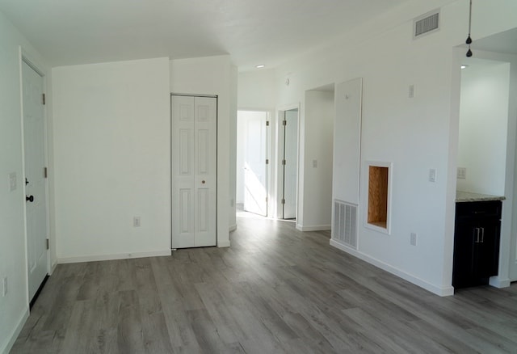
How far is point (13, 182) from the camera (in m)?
2.68
